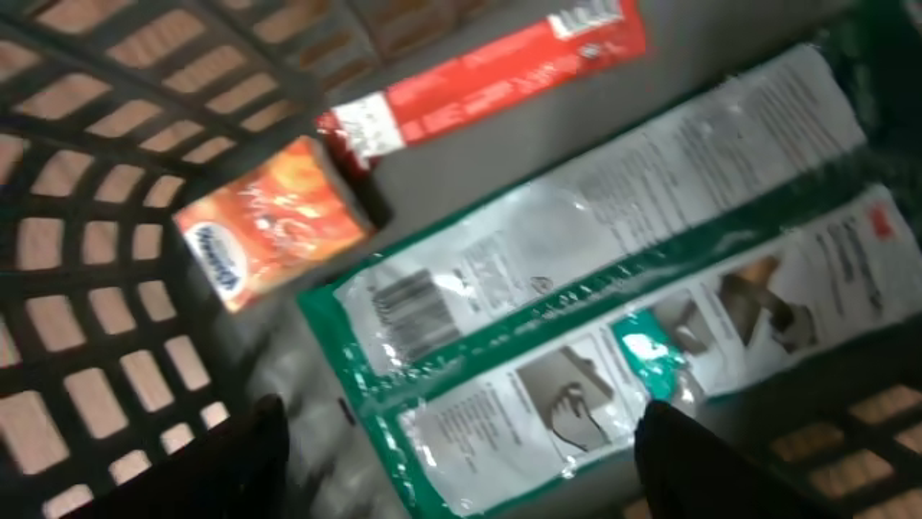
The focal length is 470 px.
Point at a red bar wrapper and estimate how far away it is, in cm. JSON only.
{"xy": [591, 36], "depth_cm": 21.1}
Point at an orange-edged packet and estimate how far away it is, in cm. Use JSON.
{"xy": [280, 221], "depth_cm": 20.1}
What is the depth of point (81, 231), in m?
0.181
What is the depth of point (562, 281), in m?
0.214
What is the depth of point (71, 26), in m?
0.121
